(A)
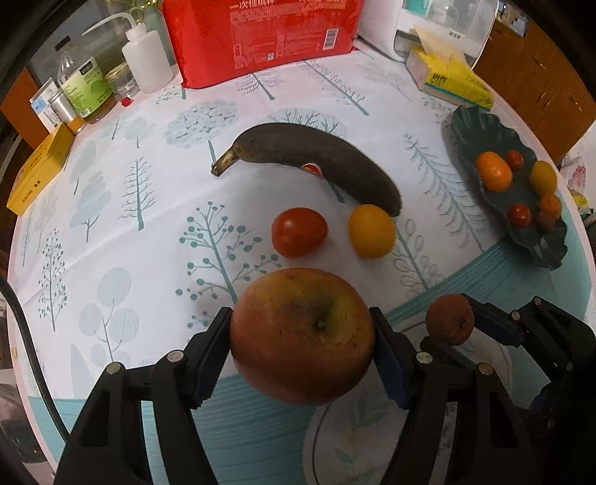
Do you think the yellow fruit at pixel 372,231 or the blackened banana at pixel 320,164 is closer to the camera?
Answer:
The yellow fruit.
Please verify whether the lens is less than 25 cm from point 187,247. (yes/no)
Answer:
Yes.
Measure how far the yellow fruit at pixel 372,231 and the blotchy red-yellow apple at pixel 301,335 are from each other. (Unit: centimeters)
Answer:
Around 8.4 cm.
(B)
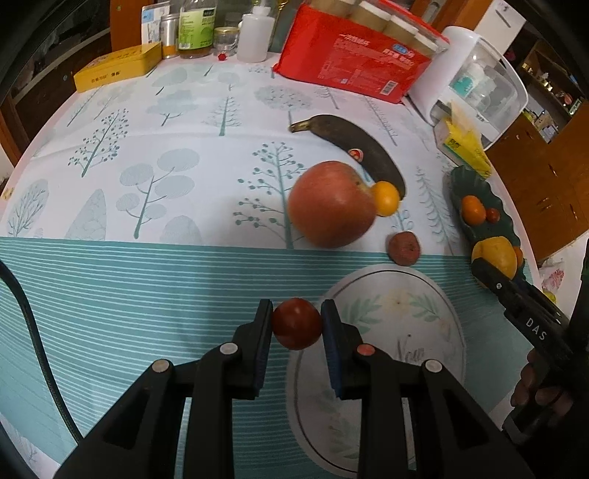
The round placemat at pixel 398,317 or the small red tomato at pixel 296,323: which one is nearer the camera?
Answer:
The small red tomato.
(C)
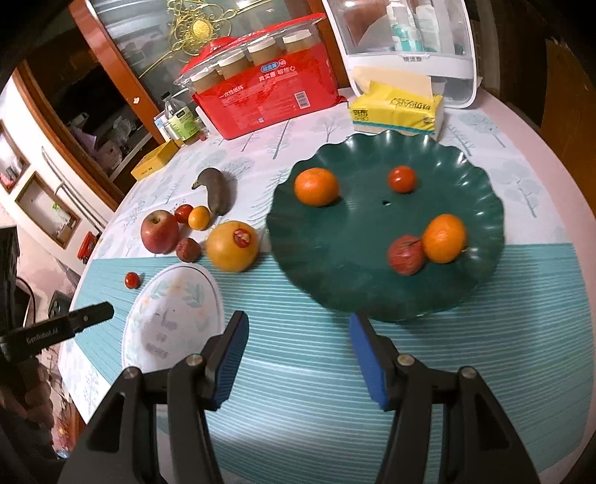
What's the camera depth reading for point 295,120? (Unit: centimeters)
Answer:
Around 41.5 cm.
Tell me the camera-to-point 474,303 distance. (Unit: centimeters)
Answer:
Around 14.0 cm.
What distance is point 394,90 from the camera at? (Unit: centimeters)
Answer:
Around 23.9 cm.
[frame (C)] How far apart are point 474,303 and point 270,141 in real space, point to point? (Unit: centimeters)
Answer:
Around 40.6 cm.
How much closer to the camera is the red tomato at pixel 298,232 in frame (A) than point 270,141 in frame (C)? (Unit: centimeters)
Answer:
25.4 cm.
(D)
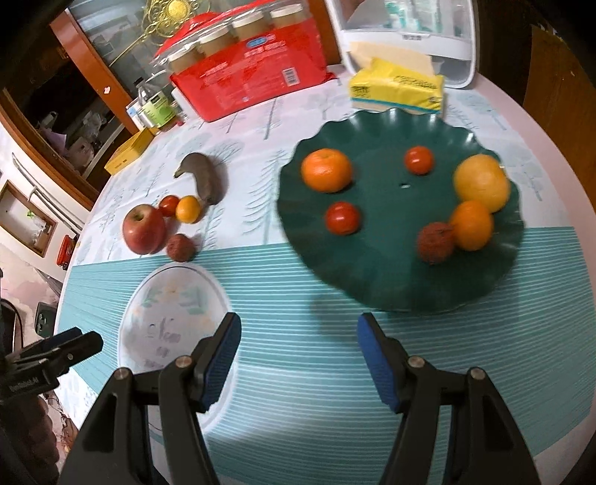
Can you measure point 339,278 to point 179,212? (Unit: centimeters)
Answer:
Around 20.5 cm.
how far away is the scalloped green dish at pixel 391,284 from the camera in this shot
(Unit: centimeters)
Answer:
Around 15.3 cm.
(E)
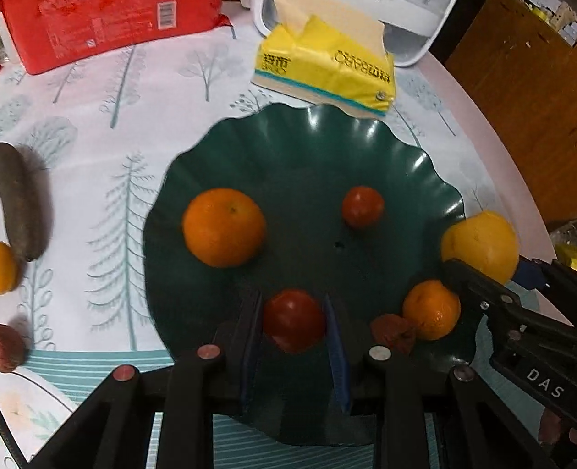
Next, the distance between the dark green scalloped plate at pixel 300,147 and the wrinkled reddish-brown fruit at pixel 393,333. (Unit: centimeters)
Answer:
Around 14.8 cm.
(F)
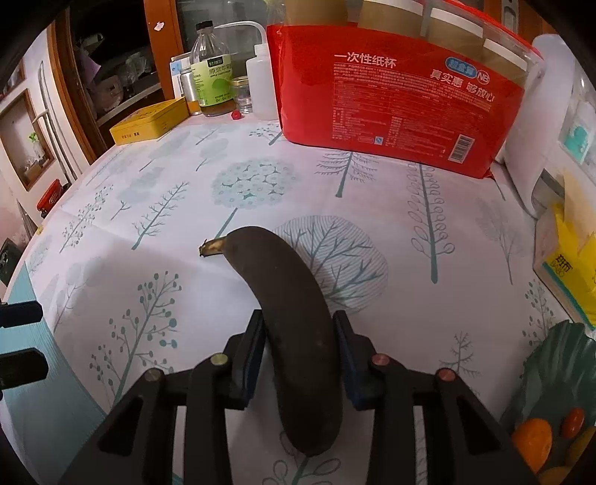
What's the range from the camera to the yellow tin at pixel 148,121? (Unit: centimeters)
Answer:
Around 28.8 cm.
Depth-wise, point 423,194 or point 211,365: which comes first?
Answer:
Point 211,365.
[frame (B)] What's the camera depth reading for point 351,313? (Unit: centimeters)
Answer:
Around 16.9 cm.
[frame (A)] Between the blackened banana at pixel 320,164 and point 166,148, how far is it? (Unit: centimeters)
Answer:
Around 16.1 cm.
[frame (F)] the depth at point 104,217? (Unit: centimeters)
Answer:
Around 20.1 cm.
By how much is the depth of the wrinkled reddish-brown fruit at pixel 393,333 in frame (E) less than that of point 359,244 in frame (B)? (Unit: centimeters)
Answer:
5.3 cm.
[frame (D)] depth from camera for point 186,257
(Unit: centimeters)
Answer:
Around 22.7 cm.
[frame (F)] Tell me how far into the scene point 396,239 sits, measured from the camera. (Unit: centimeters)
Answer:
Around 16.3 cm.
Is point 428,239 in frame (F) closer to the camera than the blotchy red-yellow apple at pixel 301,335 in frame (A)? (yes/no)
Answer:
No.
